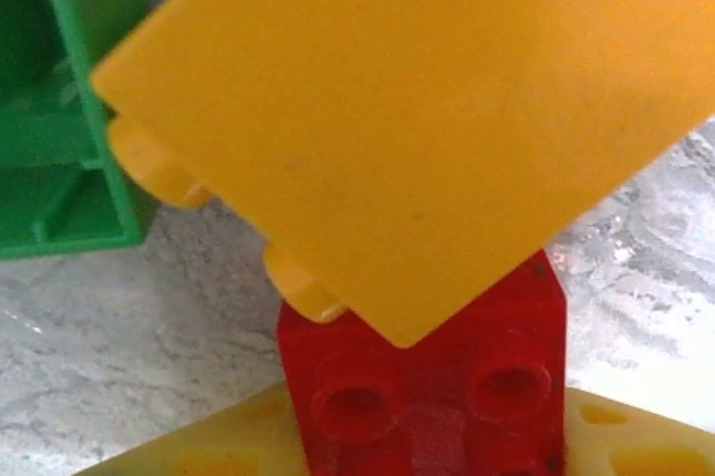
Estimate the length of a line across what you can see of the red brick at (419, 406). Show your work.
Real size ≈ 3.1 cm
Opposite edges: (294, 406), (564, 406)
Size in the image = 564 - 294 = 270 px
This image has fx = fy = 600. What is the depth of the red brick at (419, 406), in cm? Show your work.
Distance from the camera = focal length * real size / size in the image = 600 * 3.1 / 270 = 6.9 cm
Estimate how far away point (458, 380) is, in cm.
6.7
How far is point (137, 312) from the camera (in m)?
0.080
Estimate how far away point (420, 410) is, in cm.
6.8
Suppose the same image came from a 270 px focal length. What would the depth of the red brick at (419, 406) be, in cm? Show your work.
Distance from the camera = focal length * real size / size in the image = 270 * 3.1 / 270 = 3.1 cm
